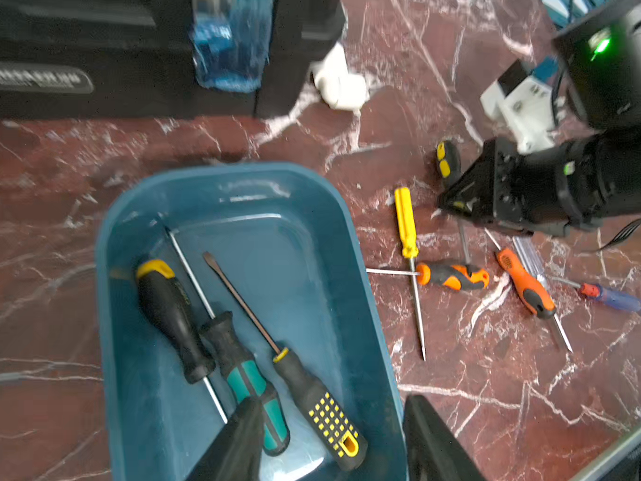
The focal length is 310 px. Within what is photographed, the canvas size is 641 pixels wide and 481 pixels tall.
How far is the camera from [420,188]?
355 millimetres

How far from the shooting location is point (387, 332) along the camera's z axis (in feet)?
0.977

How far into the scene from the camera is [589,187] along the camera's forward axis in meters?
0.207

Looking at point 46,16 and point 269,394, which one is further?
point 269,394

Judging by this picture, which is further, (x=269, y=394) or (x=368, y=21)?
(x=368, y=21)

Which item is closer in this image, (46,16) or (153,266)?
(46,16)

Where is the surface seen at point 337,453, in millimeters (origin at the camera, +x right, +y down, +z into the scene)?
(13, 142, 231)

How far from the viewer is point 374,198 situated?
1.092 ft

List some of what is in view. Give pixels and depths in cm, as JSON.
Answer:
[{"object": "teal storage box", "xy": [224, 178], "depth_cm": 22.7}]

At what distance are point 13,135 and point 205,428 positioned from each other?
25.1cm

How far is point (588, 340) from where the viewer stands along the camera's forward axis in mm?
374

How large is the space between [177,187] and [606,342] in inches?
19.97

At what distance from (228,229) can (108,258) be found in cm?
9.7

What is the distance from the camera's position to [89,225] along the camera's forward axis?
246 mm

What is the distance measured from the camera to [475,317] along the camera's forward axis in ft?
1.092

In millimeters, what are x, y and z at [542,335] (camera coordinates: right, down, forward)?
(255, 101, 355)

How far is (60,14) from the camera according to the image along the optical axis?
16.7cm

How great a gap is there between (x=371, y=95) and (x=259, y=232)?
0.697 ft
